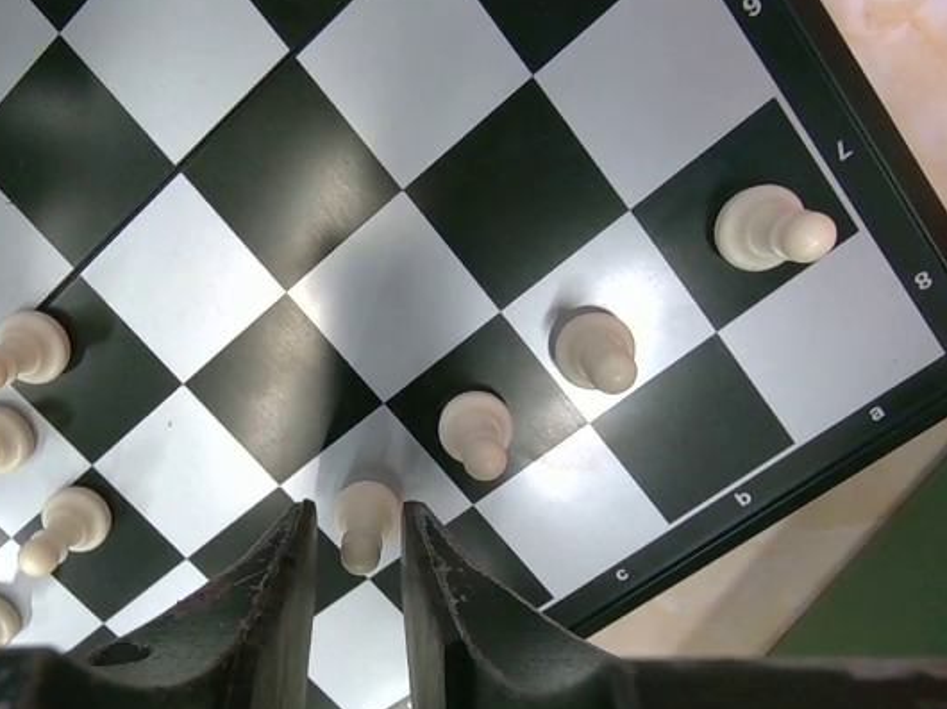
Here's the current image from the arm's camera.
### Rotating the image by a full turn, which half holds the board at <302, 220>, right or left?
left

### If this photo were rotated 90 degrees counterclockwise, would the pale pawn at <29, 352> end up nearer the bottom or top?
bottom

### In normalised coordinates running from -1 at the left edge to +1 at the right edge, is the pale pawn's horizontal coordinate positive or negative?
negative

